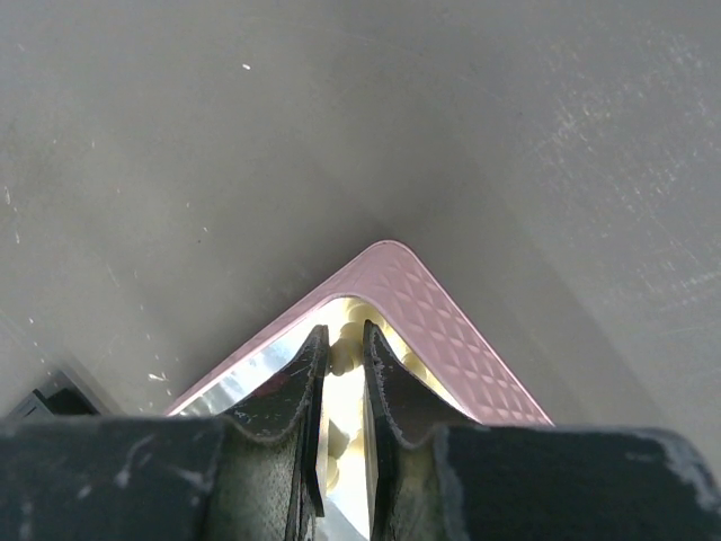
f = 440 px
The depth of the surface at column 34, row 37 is 0.192 meters.
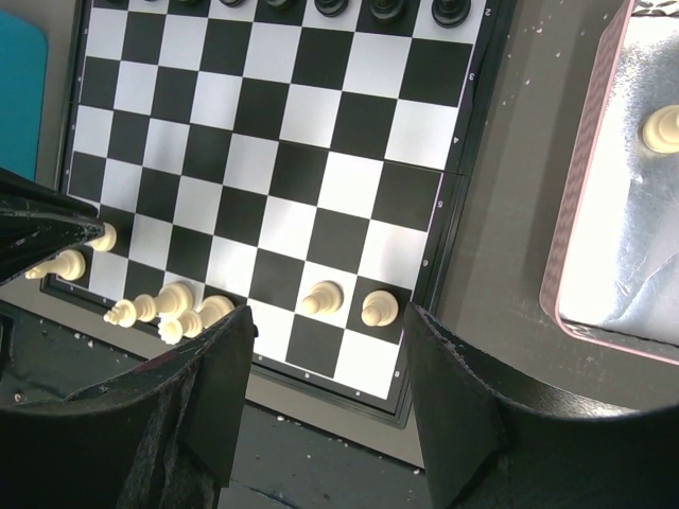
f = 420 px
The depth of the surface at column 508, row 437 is 0.063 meters.
